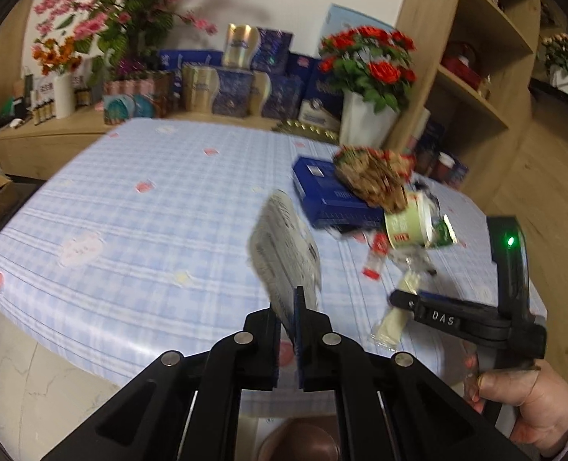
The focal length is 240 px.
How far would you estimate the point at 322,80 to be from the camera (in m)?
0.710

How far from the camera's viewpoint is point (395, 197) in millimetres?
271

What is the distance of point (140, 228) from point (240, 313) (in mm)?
159

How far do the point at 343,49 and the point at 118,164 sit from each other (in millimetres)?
586

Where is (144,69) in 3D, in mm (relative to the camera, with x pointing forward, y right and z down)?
(622, -533, -614)

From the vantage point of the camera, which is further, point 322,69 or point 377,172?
point 322,69

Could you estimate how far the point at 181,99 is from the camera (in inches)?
27.52

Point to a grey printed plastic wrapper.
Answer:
(286, 253)

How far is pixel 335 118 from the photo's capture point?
809 mm

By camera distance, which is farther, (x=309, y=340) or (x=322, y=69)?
(x=322, y=69)

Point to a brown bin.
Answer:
(299,448)

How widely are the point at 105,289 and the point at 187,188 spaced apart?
190 millimetres

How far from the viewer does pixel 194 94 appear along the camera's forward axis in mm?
662

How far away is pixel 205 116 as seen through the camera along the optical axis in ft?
2.234

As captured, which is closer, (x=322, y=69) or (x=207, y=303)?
(x=207, y=303)

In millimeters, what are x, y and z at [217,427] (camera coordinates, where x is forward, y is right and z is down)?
(40, -16, 47)

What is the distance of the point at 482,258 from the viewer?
0.391 m

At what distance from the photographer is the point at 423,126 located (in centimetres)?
59.5

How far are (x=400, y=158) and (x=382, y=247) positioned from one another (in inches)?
5.59
